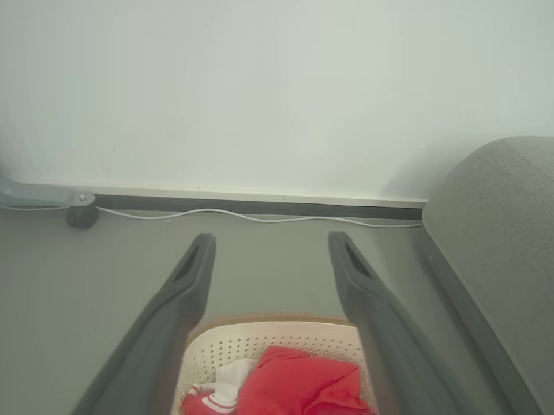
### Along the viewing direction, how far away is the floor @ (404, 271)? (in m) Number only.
0.682

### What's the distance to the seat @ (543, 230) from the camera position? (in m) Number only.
0.391

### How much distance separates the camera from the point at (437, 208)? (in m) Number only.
0.605

